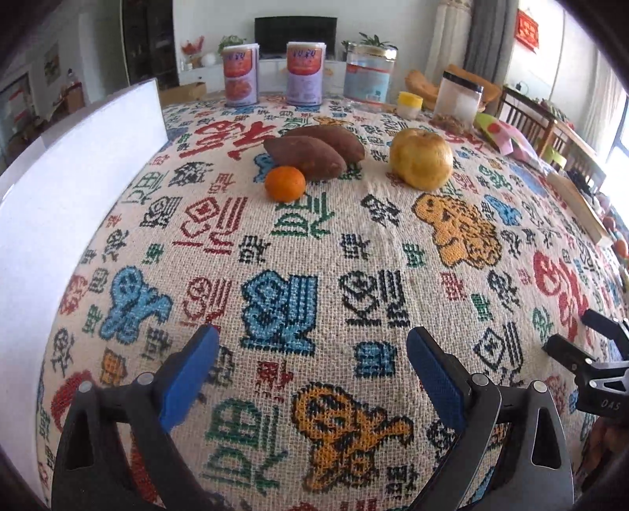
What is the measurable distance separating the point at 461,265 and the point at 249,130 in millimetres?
289

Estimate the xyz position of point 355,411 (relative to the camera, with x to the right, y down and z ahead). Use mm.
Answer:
(21, 73, 99)

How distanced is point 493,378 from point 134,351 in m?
0.215

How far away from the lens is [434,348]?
0.276 ft

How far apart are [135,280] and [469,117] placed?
54.2cm

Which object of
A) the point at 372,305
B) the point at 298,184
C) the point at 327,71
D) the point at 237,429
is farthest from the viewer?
the point at 327,71

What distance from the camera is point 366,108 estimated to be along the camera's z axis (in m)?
0.356

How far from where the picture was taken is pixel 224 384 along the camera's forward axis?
104 millimetres

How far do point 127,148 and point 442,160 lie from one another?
1.042ft

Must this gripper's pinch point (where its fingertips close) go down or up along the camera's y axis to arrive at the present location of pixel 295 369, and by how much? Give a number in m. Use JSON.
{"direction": "down", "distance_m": 0.019}

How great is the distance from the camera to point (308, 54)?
0.903ft

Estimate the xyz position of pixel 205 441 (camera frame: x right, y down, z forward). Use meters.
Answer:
(-0.051, 0.087, 0.084)

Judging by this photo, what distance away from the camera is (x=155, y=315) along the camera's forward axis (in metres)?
0.123

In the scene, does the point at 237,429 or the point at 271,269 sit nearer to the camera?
the point at 237,429

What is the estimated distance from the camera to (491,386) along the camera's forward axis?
58mm

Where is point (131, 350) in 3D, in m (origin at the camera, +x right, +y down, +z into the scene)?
(-0.106, 0.053, 0.107)

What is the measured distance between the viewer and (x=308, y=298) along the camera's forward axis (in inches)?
5.43

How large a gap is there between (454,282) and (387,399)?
9.4 cm

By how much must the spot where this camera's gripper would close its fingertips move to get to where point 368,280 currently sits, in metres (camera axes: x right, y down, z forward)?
(0.035, -0.022, 0.016)

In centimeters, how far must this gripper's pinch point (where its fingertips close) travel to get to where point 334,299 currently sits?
2.0

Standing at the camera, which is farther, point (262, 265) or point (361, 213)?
point (361, 213)

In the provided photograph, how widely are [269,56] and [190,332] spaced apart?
9.609ft

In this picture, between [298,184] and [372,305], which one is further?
[298,184]

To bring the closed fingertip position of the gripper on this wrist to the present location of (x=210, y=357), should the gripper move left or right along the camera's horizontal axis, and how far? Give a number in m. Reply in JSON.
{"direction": "left", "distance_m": 0.045}

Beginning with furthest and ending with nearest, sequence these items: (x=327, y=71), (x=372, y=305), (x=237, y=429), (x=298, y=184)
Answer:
(x=327, y=71)
(x=298, y=184)
(x=372, y=305)
(x=237, y=429)

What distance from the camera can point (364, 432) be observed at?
0.092 meters

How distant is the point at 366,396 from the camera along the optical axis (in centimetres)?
10.4
